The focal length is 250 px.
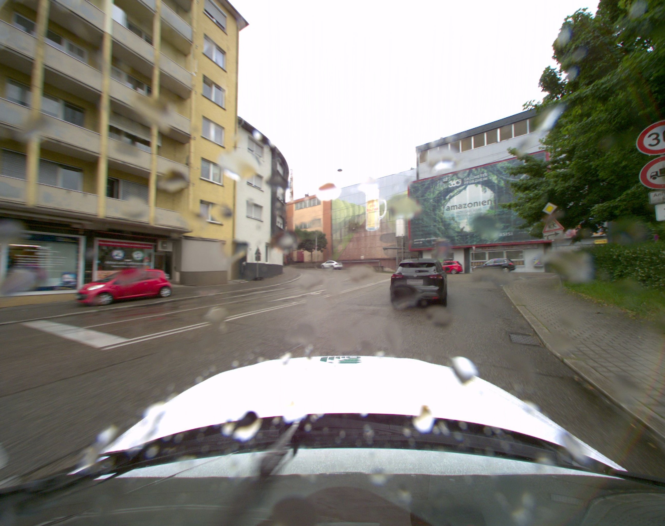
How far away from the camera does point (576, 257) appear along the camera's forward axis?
12929 millimetres

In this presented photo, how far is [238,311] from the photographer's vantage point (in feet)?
26.7

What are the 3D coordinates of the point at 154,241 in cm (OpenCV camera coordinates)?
(-1100, -118, 1496)

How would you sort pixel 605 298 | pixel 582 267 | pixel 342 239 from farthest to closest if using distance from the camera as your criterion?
pixel 342 239
pixel 582 267
pixel 605 298

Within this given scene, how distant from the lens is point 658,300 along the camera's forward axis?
601 centimetres

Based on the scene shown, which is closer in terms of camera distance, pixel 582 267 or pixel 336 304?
pixel 336 304

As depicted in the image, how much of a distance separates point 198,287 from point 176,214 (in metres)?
5.08

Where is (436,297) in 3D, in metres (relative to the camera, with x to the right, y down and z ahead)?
(2.99, 1.07, 7.52)

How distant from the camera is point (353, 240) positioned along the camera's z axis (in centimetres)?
5284

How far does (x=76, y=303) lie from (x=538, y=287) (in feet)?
68.4

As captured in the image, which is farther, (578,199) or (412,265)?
(578,199)

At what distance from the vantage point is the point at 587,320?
5601 millimetres

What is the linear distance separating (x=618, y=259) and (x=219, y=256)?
21588 millimetres

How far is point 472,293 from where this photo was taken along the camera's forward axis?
1094 centimetres

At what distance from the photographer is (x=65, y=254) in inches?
469

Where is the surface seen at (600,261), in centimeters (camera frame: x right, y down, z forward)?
(1120, -1, 1057)

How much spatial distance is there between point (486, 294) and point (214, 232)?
1732 cm

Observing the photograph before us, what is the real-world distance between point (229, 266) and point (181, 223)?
532 centimetres

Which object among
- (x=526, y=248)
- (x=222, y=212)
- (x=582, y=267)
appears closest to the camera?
(x=582, y=267)

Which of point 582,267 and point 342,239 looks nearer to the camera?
point 582,267

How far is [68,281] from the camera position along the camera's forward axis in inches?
468

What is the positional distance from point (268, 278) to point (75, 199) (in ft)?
44.5

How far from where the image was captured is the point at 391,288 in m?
8.00
